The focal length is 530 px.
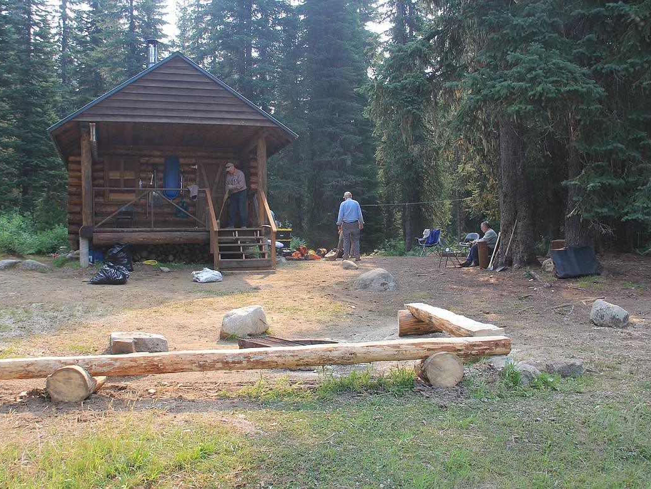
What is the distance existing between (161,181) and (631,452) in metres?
14.6

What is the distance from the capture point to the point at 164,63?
13704 mm

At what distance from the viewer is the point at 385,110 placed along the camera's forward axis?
13959mm

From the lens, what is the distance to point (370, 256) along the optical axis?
20.9m

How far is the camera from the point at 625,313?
6.89 m

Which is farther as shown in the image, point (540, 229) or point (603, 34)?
point (540, 229)

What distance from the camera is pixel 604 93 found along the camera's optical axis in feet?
31.9

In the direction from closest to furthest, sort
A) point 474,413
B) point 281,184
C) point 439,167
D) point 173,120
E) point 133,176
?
1. point 474,413
2. point 173,120
3. point 133,176
4. point 439,167
5. point 281,184

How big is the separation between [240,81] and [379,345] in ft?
104

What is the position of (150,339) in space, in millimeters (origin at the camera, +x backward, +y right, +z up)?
(-5476, -1791, -971)

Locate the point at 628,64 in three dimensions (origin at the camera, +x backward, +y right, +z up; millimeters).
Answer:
(-9655, 5495, 3268)

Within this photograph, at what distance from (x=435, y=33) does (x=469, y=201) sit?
771cm

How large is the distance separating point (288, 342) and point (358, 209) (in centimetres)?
997

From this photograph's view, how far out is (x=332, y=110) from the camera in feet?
113

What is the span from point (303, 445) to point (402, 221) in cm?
2802

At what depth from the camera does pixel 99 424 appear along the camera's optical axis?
3591 millimetres

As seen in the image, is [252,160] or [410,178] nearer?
[252,160]

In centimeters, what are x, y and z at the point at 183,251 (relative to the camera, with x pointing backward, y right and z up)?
(-1551, -413, -19)

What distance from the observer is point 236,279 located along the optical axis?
476 inches

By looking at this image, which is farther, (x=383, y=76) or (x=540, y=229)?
(x=540, y=229)

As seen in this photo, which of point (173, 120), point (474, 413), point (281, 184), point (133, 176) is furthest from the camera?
point (281, 184)

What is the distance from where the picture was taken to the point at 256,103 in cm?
3381

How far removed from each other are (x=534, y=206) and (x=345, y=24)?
23812 millimetres
